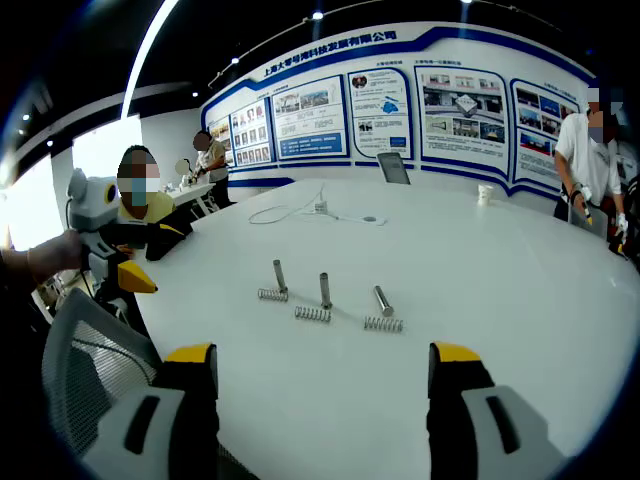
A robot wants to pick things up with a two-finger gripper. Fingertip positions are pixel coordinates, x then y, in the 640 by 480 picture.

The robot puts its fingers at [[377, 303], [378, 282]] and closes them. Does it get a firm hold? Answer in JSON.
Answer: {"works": false, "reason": "finger_hits_object"}

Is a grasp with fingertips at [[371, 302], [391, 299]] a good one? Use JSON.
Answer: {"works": true}

